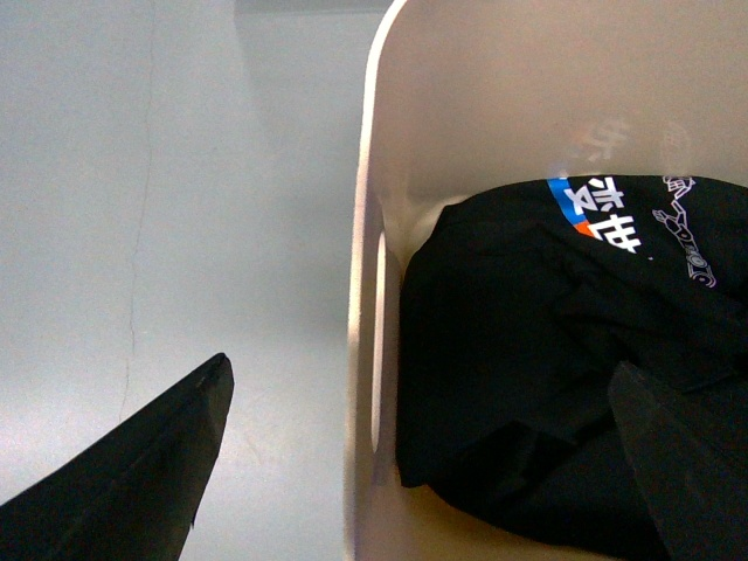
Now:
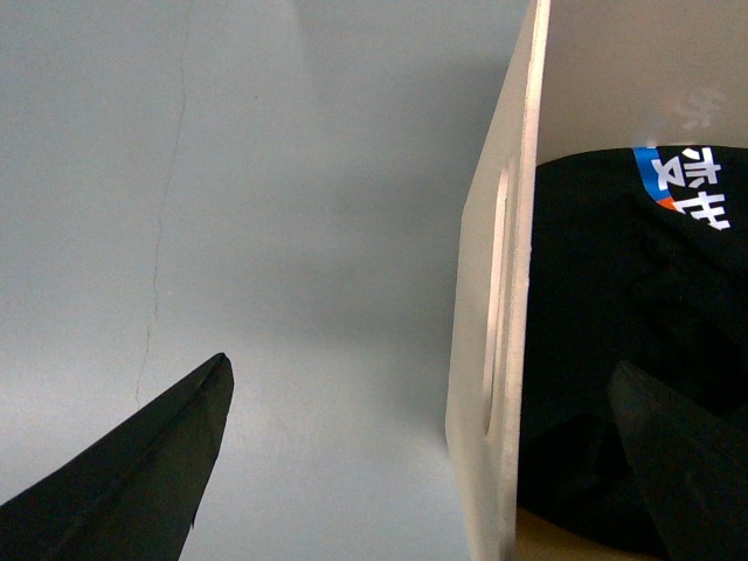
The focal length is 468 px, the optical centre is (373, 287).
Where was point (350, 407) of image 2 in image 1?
[311, 427]
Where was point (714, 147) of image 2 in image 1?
[616, 176]
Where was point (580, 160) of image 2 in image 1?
[503, 192]
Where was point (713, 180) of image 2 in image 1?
[620, 204]
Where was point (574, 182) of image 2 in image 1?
[496, 214]
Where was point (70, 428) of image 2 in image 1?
[59, 462]
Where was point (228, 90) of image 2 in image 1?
[188, 144]
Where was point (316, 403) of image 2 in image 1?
[281, 426]
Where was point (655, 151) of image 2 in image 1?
[566, 181]
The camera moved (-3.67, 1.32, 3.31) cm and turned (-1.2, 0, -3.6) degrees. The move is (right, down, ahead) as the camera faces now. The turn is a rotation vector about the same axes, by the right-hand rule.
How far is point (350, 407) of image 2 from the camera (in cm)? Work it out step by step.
In image 1: (311, 427)
Lens distortion: small
Corrected for the turn = (311, 427) rotated by (1.2, 0, 3.6) degrees = (303, 412)
Shift in x = 303 - 350 = -47 px
Pixels from centre = 303 - 373 = -70 px
Depth = (focal length × move right - pixels from centre × move ahead) / shift = (468 × (-3.67) - (-70) × 3.31) / (-47) = (-1717.56 - (-231.7)) / (-47) = -1485.86 / (-47) = 31.6 cm
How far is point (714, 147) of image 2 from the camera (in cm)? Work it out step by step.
In image 1: (616, 176)
Lens distortion: small
Corrected for the turn = (616, 176) rotated by (1.2, 0, 3.6) degrees = (624, 181)
Shift in x = 624 - 714 = -90 px
Pixels from centre = 624 - 373 = 251 px
Depth = (focal length × move right - pixels from centre × move ahead) / shift = (468 × (-3.67) - 251 × 3.31) / (-90) = (-1717.56 - 830.81) / (-90) = -2548.37 / (-90) = 28.3 cm
